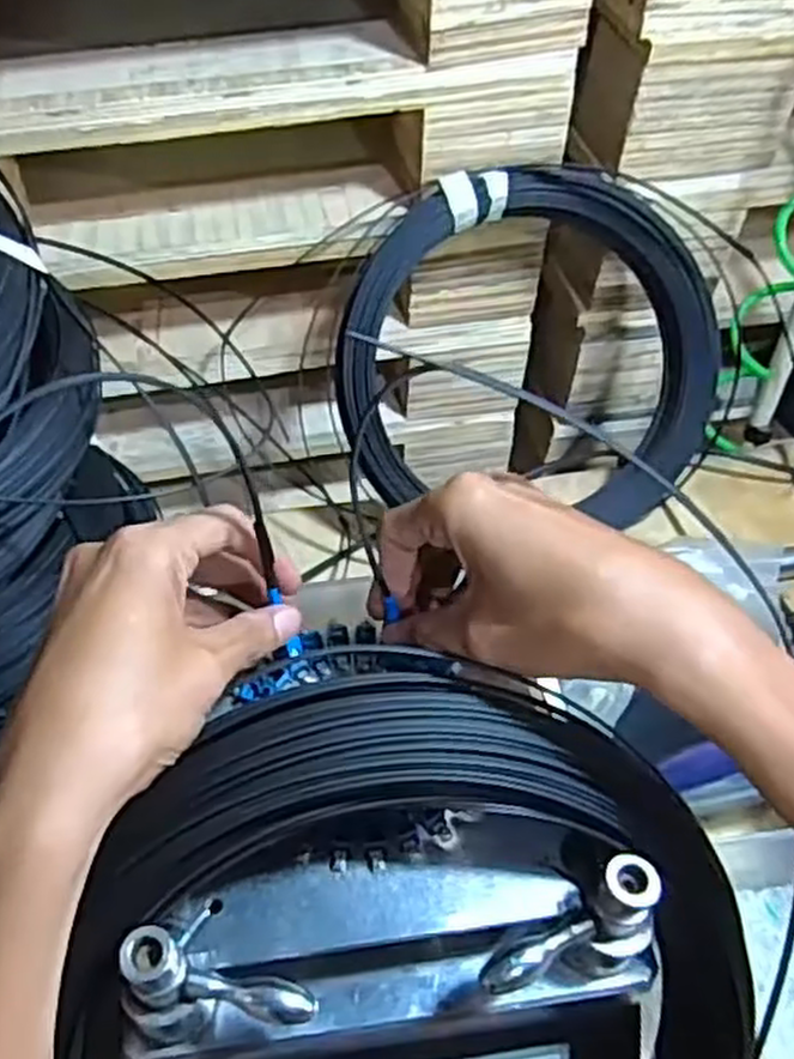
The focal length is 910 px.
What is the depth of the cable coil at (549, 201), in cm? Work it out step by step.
Endpoints: (335, 346), (721, 346)
Real size ≈ 32.4 cm
Apparent size = 721 - 335 = 386 px
Distance = focal length × real size / apparent size = 910 × 32.4 / 386 = 76.4 cm
